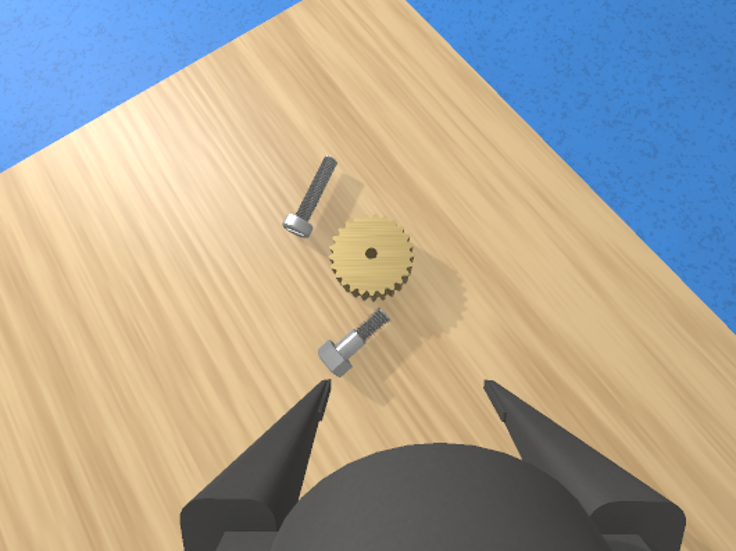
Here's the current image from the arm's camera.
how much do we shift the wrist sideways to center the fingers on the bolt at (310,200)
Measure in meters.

0.058 m to the left

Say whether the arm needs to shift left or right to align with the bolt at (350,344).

left

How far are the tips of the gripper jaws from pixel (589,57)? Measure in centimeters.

28.4 cm

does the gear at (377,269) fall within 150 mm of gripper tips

yes

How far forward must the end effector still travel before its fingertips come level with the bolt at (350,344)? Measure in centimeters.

5.2 cm

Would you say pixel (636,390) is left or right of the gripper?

right

